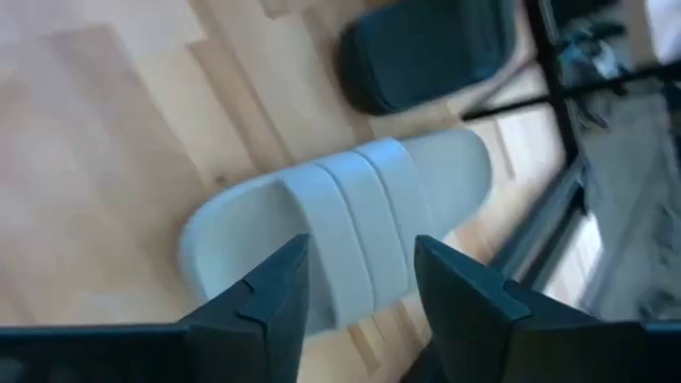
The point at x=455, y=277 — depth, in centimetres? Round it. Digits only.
8
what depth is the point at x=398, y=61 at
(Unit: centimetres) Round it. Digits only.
25
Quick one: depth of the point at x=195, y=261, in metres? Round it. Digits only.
0.17
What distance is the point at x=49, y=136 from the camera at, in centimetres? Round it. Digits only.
16
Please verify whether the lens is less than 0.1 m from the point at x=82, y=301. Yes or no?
no
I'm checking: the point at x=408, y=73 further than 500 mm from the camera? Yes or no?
no
